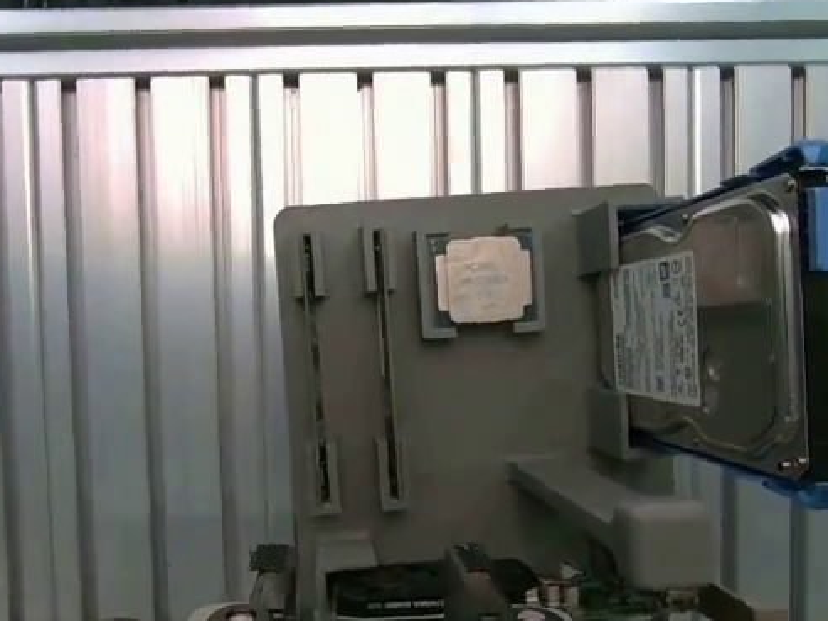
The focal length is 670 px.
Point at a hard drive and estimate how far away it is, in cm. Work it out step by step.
Pixel: (727, 335)
Edge pixels: (723, 190), (737, 465)
Size in pixels = sqrt((737 - 723)^2 + (465 - 190)^2) = 275 px
True size: about 10.2 cm
Depth = focal length * true size / size in pixels = 670 * 10.2 / 275 = 24.9 cm
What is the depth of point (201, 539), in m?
0.362
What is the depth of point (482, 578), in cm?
12.2
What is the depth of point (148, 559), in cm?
36.2
